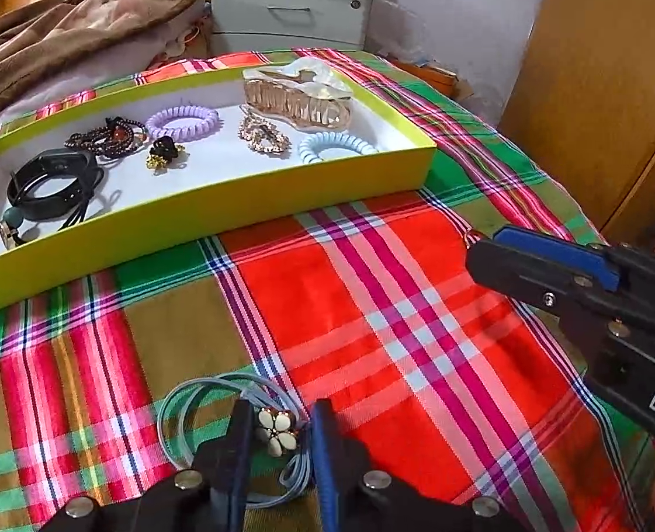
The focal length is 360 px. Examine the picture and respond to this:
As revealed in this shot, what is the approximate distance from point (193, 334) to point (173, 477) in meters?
0.071

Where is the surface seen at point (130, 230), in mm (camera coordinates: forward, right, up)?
(138, -84, 17)

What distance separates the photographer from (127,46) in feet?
1.636

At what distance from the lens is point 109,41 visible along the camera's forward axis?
1.471ft

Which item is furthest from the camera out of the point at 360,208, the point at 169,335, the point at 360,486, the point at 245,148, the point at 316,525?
the point at 245,148

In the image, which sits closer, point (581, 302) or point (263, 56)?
point (581, 302)

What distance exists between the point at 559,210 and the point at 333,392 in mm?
247

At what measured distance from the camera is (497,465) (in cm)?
11.7

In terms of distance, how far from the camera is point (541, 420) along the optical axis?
13.3cm

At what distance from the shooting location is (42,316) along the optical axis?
0.124 metres

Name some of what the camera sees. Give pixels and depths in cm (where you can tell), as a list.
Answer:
- plaid cloth (402, 326): 15.4 cm
- pale blue cord necklace (191, 402)

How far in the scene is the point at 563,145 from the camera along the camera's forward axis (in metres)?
0.831

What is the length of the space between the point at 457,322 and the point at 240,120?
200 mm

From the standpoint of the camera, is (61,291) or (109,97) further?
(109,97)

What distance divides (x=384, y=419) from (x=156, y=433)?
0.084 metres

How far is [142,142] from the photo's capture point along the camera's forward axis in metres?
0.210

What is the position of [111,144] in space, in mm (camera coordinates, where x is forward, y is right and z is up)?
(201, -140, 88)

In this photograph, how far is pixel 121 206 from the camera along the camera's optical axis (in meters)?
0.172
